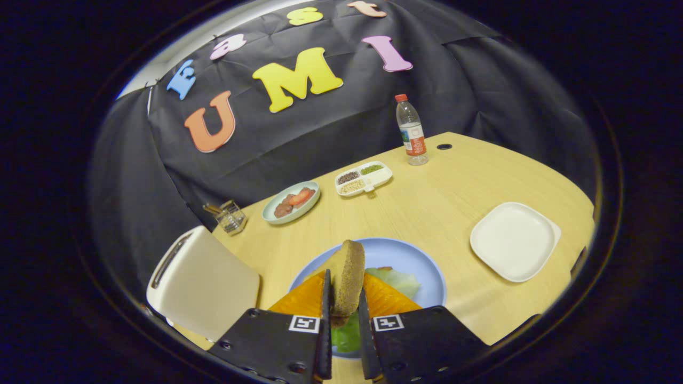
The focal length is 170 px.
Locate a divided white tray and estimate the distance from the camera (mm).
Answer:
(364, 178), 488 mm

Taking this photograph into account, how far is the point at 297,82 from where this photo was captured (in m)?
0.590

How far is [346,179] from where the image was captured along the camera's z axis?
0.535m

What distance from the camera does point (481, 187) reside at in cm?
27.7

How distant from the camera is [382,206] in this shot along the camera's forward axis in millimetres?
363

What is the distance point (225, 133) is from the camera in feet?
2.039

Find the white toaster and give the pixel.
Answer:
[200, 282]

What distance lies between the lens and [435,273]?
159 millimetres

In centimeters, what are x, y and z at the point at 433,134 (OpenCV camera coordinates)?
(46.0, -37.1, 77.9)

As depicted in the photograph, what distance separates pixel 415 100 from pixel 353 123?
1.194 feet

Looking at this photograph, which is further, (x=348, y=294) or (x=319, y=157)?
(x=319, y=157)

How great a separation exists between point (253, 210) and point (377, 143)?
651 mm

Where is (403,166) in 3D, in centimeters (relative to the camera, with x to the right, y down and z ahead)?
(17.3, -9.8, 49.6)

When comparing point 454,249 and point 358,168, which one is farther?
point 358,168

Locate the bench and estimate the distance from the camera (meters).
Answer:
(438,202), 0.298 meters

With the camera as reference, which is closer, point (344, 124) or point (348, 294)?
point (348, 294)

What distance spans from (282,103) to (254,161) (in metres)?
0.333

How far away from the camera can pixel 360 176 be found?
19.97 inches

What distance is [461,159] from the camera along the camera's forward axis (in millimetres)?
401

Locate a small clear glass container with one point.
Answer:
(230, 217)

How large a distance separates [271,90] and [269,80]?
2.92 inches

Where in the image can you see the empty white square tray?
(514, 240)

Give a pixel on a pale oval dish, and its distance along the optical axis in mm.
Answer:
(291, 202), 508 mm
